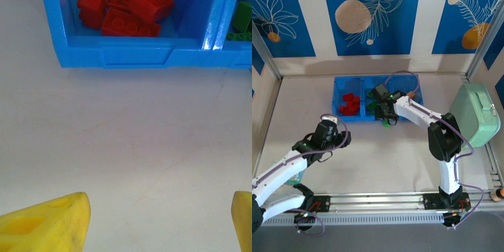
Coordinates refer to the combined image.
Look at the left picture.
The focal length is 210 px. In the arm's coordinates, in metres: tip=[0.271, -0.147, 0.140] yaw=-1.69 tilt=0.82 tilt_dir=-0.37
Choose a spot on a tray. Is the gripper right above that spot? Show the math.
Tray: at (136, 52)
Spot straight below the gripper: (129, 199)
Gap right in the picture ≈ -0.003 m
Gap up in the picture ≈ 0.136 m
Picture right, in the arm's axes = (cos(yaw), sin(yaw)) = (cos(-1.69), sin(-1.69)) = (-0.119, -0.993)
Picture up, in the arm's axes = (-sin(yaw), cos(yaw)) = (0.993, -0.119)
Move = gap right × picture right + gap up × picture up = -0.003 × (-0.119, -0.993) + 0.136 × (0.993, -0.119) = (0.135, -0.013) m
Target = tip + move = (0.271, -0.147) + (0.135, -0.013) = (0.406, -0.160) m
Distance to move = √(0.135² + (-0.013)²) = 0.136 m
Lined up (within 0.02 m)? 0.136 ≥ 0.02, so no
